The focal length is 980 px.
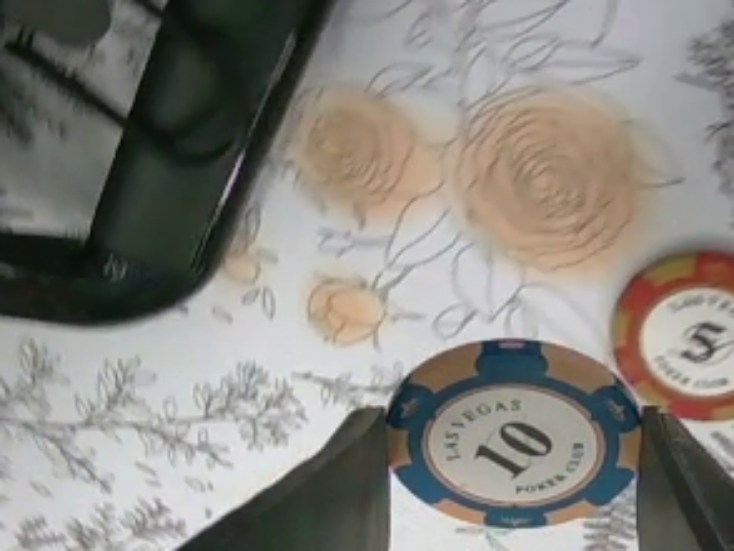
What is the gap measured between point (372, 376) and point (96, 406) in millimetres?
80

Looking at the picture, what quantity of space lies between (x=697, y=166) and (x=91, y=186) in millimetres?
137

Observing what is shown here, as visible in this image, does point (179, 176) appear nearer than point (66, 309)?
Yes

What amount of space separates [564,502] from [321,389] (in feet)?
0.319

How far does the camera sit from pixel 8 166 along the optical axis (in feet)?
0.798

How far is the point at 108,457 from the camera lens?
0.905ft

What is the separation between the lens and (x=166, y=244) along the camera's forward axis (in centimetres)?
21.2

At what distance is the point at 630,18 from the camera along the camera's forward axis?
0.584ft

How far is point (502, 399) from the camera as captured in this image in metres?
0.141

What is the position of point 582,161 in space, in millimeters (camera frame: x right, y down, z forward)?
(43, -23, 193)

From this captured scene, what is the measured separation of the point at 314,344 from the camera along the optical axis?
23.6cm

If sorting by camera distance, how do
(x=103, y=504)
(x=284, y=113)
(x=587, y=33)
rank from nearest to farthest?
(x=587, y=33) → (x=284, y=113) → (x=103, y=504)

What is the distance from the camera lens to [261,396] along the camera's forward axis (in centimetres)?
24.8

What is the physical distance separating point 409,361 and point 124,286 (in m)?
0.064

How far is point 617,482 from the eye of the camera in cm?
15.0

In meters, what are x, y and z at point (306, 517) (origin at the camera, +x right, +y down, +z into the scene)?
(-0.006, 0.025, 0.102)

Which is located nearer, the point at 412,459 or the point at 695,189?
the point at 412,459

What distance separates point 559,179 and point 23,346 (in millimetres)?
149

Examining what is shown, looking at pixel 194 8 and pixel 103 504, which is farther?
pixel 103 504

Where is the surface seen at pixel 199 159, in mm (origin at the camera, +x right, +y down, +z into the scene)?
(-31, -22, 197)

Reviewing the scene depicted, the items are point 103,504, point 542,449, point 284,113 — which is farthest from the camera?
point 103,504

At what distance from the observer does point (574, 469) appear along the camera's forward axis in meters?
0.149

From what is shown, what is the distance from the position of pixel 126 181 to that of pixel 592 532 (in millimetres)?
133
